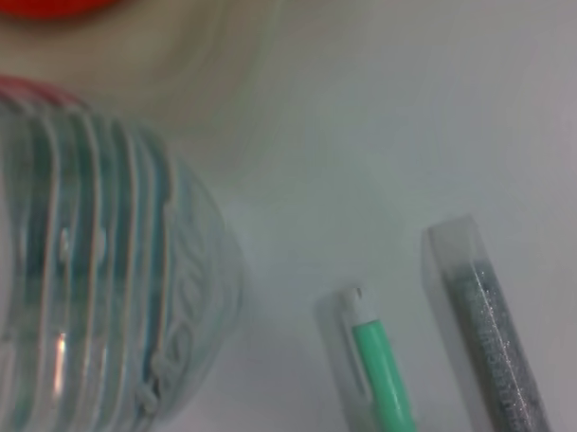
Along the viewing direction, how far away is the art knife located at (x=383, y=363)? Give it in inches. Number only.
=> 7.7
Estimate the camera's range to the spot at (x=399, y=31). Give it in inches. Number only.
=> 8.3
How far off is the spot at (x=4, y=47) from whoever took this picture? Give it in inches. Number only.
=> 8.0
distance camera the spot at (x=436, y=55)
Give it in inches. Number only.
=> 8.3
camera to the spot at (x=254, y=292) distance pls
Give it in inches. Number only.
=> 7.8
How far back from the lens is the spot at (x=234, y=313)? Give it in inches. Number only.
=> 7.7
